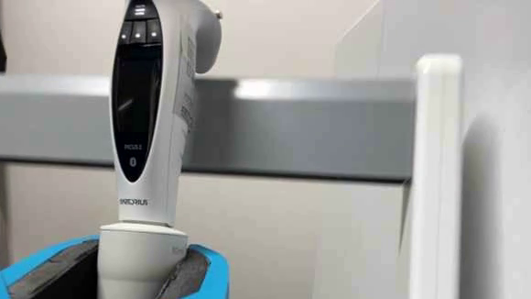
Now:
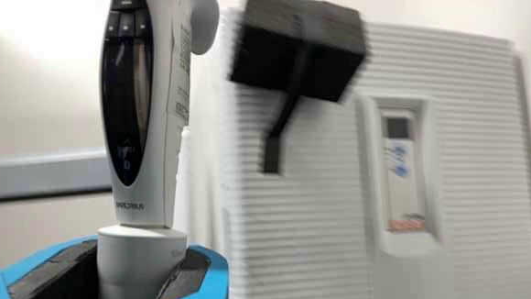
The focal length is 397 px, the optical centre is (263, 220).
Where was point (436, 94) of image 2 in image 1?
out of view
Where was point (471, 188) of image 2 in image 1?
out of view
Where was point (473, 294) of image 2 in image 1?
out of view
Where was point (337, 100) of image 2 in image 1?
out of view
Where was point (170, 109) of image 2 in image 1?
moved
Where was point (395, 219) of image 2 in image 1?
out of view
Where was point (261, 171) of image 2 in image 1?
out of view
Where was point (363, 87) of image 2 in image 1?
out of view
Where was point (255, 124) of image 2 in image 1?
out of view
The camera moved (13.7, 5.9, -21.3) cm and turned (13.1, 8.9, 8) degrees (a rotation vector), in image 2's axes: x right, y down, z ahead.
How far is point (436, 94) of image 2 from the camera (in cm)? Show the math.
In image 1: out of view, so can't triangulate
Depth ~ 40.6 cm
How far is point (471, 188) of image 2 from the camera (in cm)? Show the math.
In image 1: out of view, so can't triangulate
Depth ~ 40.7 cm
